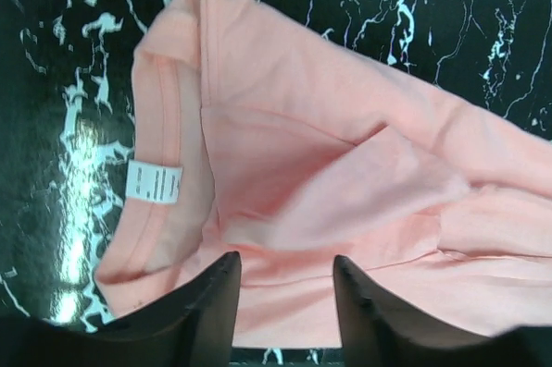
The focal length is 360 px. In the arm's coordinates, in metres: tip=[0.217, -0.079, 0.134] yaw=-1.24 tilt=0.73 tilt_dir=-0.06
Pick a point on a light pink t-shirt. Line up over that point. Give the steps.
Light pink t-shirt: at (318, 152)
Spot straight below the gripper: (235, 212)
Error right in the picture ≈ 0.064 m
Error up in the picture ≈ 0.041 m
Picture right, in the arm's axes = (cos(yaw), sin(yaw)) = (cos(-1.24), sin(-1.24)) = (0.325, -0.946)
Picture up, in the arm's axes = (-sin(yaw), cos(yaw)) = (0.946, 0.325)
Move = error right × picture right + error up × picture up = 0.064 × (0.325, -0.946) + 0.041 × (0.946, 0.325) = (0.060, -0.047) m
Target = tip + move = (0.217, -0.079) + (0.060, -0.047) = (0.277, -0.126) m
Distance to move = √(0.060² + (-0.047)²) = 0.076 m
Already lined up (within 0.02 m)? 0.076 ≥ 0.02, so no
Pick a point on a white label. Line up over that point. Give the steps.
White label: at (153, 184)
Spot straight below the gripper: (235, 212)
Error right in the picture ≈ -0.053 m
Error up in the picture ≈ 0.021 m
Picture right, in the arm's axes = (cos(yaw), sin(yaw)) = (cos(-1.24), sin(-1.24)) = (0.325, -0.946)
Picture up, in the arm's axes = (-sin(yaw), cos(yaw)) = (0.946, 0.325)
Move = error right × picture right + error up × picture up = -0.053 × (0.325, -0.946) + 0.021 × (0.946, 0.325) = (0.003, 0.057) m
Target = tip + move = (0.217, -0.079) + (0.003, 0.057) = (0.220, -0.022) m
Distance to move = √(0.003² + 0.057²) = 0.057 m
Already lined up (within 0.02 m)? 0.057 ≥ 0.02, so no
